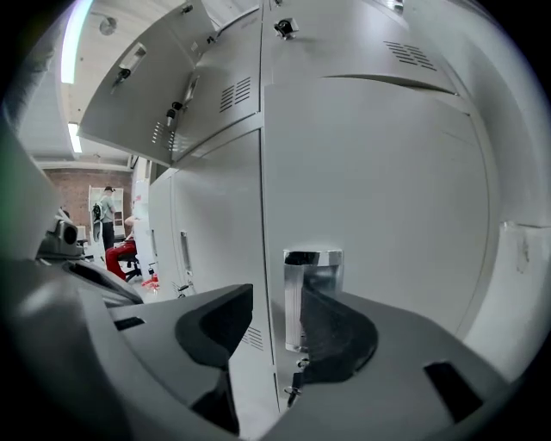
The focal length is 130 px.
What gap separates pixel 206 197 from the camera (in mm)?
211

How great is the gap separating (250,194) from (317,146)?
0.328ft

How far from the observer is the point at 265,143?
152 mm

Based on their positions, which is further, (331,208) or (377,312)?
(331,208)

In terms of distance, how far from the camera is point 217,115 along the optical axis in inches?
7.36

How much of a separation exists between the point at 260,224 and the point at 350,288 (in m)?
0.131

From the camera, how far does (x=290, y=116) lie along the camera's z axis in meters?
0.134

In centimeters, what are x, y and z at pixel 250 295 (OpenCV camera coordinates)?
(-2.0, 5.7, 9.6)

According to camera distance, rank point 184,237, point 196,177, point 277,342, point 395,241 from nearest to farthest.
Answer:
1. point 395,241
2. point 277,342
3. point 196,177
4. point 184,237

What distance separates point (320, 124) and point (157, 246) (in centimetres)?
58.6

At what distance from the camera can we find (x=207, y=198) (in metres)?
0.209

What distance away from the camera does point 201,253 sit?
234mm

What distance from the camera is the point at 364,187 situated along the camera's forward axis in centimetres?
11.1

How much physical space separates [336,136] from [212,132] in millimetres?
209

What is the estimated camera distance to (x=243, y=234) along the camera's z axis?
0.179 meters

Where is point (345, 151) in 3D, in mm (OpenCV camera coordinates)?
(71, -74, 115)

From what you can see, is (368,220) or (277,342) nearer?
(368,220)

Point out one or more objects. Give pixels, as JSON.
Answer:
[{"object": "chrome recessed handle", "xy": [310, 275]}]
